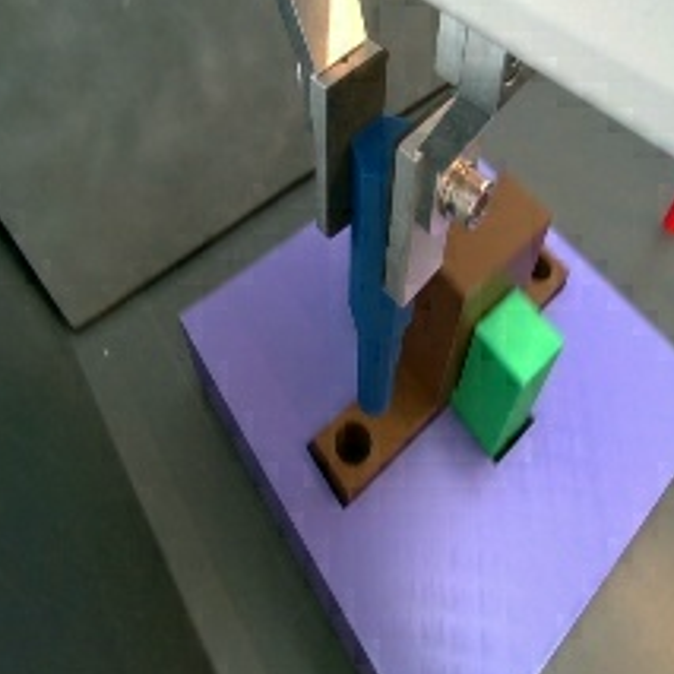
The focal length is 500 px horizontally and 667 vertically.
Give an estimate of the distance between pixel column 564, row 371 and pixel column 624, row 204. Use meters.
About 0.213 m.
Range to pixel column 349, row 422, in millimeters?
About 259 mm.
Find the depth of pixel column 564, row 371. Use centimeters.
About 28.6 cm.
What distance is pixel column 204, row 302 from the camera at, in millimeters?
About 303 mm.
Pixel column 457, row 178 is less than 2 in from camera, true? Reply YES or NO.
NO.
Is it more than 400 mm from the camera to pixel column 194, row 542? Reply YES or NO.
NO.
